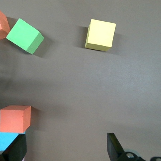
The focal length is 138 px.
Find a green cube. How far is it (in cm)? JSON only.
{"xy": [25, 36], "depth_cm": 33.8}
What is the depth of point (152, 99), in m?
0.415
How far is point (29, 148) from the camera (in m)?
0.416
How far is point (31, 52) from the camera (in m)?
0.379
